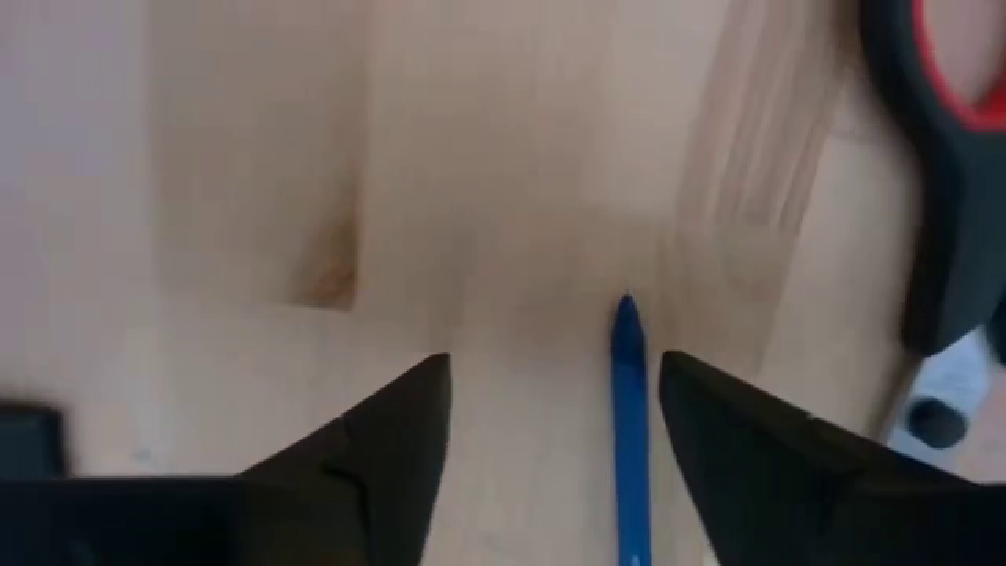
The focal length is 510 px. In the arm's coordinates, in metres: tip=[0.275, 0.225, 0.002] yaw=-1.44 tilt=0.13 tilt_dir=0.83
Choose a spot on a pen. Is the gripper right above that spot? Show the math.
Pen: at (632, 441)
Where the gripper would land: (554, 356)
Error right in the picture: about 0.019 m
Error up in the picture: about -0.022 m
Picture right, in the arm's axes = (cos(yaw), sin(yaw)) = (cos(-1.44), sin(-1.44)) = (0.130, -0.991)
Picture up, in the arm's axes = (-sin(yaw), cos(yaw)) = (0.991, 0.130)
Move = error right * picture right + error up * picture up = 0.019 * (0.130, -0.991) + (-0.022) * (0.991, 0.130) = (-0.019, -0.022) m
New position = tip + move = (0.275, 0.225) + (-0.019, -0.022) = (0.256, 0.203) m
Distance to move = sqrt((-0.019)^2 + (-0.022)^2) = 0.029 m
Lined up (within 0.02 m)? 0.029 >= 0.02, so no
